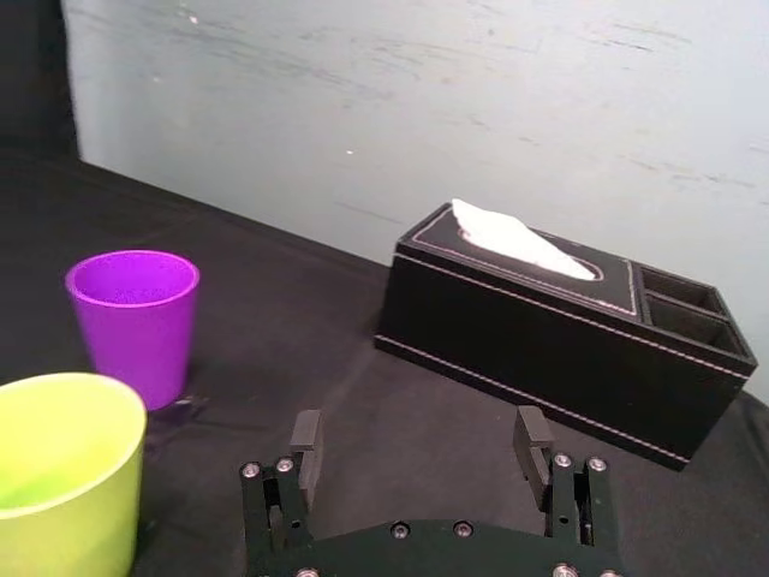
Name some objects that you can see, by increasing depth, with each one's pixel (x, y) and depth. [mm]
yellow-green cup: [71, 442], 195 mm
purple cup: [135, 309], 233 mm
black leather tissue box: [644, 360], 300 mm
white tissue: [504, 235], 358 mm

